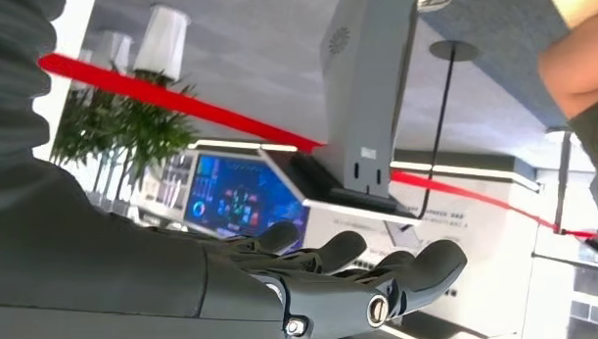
Q: Need the camera-distance difference: pixel (x=527, y=333) minus pixel (x=392, y=213). Use a full sentence.
A: With pixel (x=392, y=213) set to zero depth, pixel (x=527, y=333) sits at 4.07 m.
Q: What's the z-distance of pixel (x=172, y=62) from the camera? Use a full sentence.
A: Pixel (x=172, y=62) has a depth from the camera of 2.72 m.
Q: Depth of pixel (x=157, y=12) from the viewer? Use a full sentence.
A: Seen from the camera, pixel (x=157, y=12) lies at a depth of 2.71 m.
Q: If you stretched a string from pixel (x=527, y=333) straight to pixel (x=172, y=62), how long would it be? Use a full sentence.
A: The Euclidean distance from pixel (x=527, y=333) to pixel (x=172, y=62) measures 5.45 m.
Q: What's nearer the camera in this picture, pixel (x=506, y=159) or pixel (x=321, y=225)? Use a full sentence.
A: Looking at pixel (x=506, y=159) and pixel (x=321, y=225), the camera sits closer to pixel (x=506, y=159).
Q: Quick one: depth of pixel (x=429, y=316)? Use a full sentence.
A: From the viewpoint of this photo, pixel (x=429, y=316) is 5.36 m away.
Q: how far between pixel (x=321, y=225) and pixel (x=506, y=159)
Use a full sentence.
A: Pixel (x=506, y=159) lies at a distance from pixel (x=321, y=225) of about 3.06 m.
